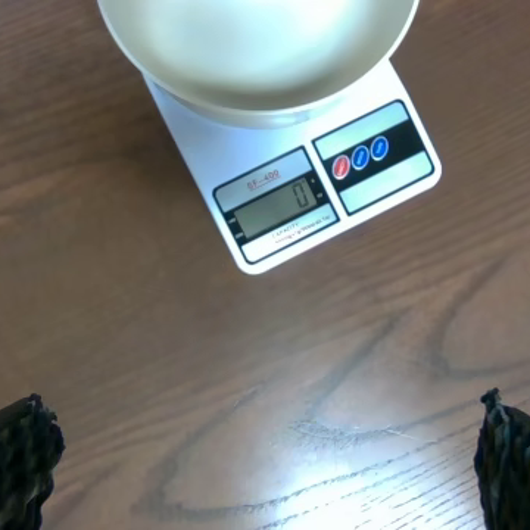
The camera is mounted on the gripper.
required lateral move for the grey display at x=290, y=200 = right
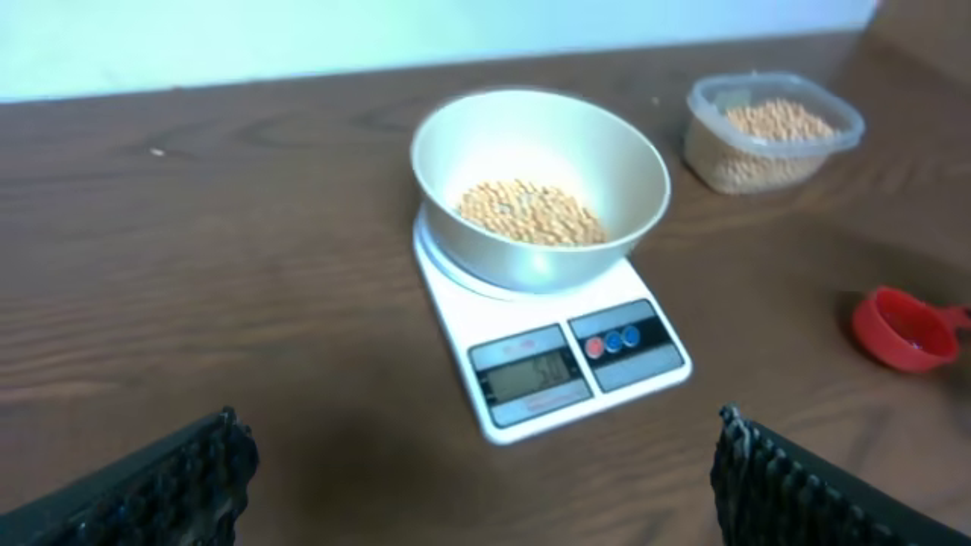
required lateral move for the scale at x=565, y=354 = right
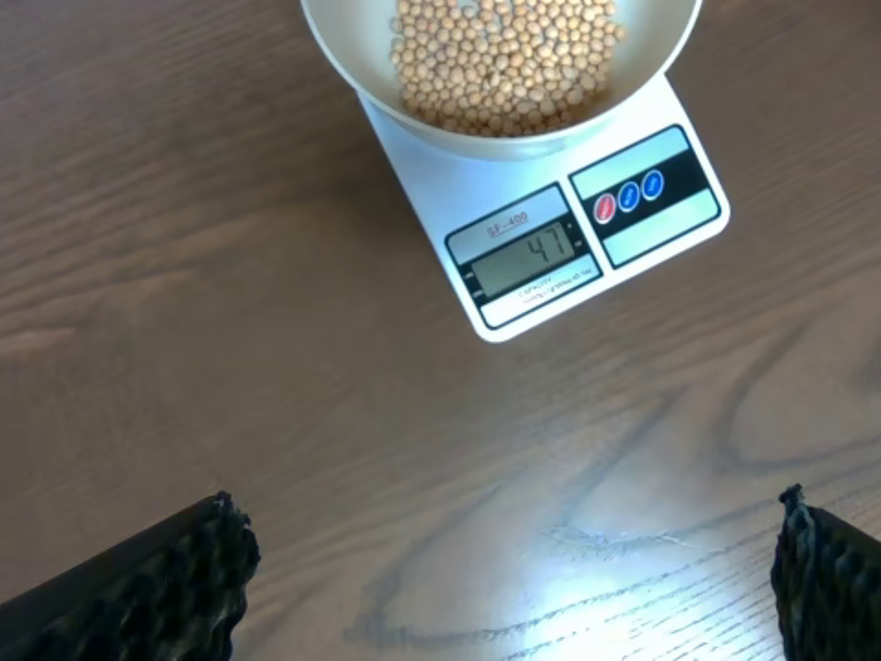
required lateral move for the scale at x=549, y=226 = right
